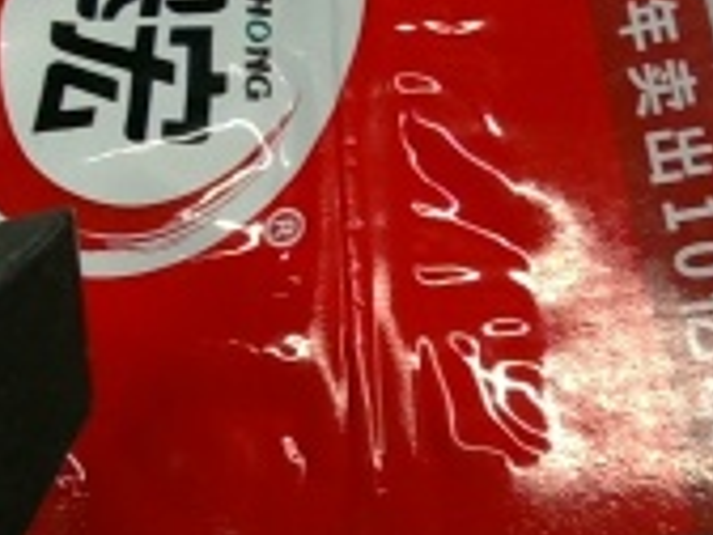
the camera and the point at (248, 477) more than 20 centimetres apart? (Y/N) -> N
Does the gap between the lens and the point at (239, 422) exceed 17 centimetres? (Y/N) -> N
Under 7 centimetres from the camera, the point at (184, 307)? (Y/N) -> N
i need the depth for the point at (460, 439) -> Around 9.9 centimetres.
